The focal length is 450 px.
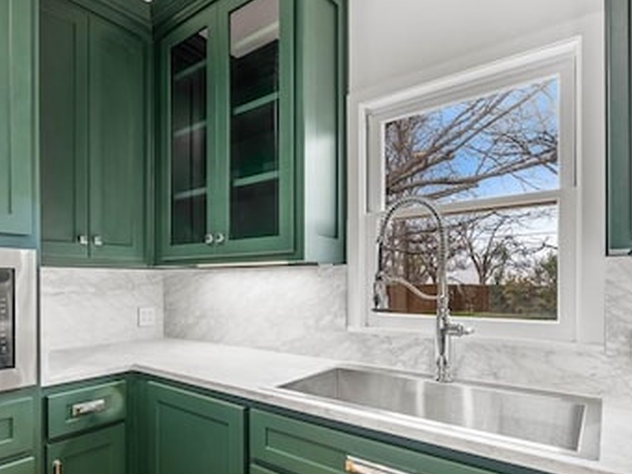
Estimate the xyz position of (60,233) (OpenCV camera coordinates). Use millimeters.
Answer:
(-1117, -16, 1816)

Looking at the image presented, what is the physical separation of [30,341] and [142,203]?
0.98 metres

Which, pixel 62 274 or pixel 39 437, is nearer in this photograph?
pixel 39 437

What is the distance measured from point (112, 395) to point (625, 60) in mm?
1866

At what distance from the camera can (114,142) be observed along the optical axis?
2088 millimetres

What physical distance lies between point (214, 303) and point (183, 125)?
94cm

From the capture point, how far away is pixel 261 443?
138 cm

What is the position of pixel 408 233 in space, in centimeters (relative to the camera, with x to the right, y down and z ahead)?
(35, 0, 195)

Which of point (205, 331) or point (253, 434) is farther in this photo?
point (205, 331)

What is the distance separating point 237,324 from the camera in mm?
2304

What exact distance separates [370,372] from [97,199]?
4.67ft

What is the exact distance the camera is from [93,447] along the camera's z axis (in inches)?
61.5

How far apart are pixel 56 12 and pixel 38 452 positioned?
70.5 inches

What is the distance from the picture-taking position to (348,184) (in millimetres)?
2032

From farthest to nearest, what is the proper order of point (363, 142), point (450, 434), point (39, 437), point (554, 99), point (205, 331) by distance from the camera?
point (205, 331), point (363, 142), point (554, 99), point (39, 437), point (450, 434)

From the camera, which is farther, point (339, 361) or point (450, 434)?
point (339, 361)

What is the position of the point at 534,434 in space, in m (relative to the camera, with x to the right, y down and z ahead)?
(0.66, 0.63, 1.48)

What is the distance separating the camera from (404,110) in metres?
1.99

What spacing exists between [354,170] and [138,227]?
42.2 inches

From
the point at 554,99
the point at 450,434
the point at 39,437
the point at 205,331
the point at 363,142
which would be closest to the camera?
the point at 450,434

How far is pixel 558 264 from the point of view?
1.64m

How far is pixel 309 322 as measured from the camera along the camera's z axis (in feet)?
6.81

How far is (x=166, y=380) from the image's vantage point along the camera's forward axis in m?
1.66
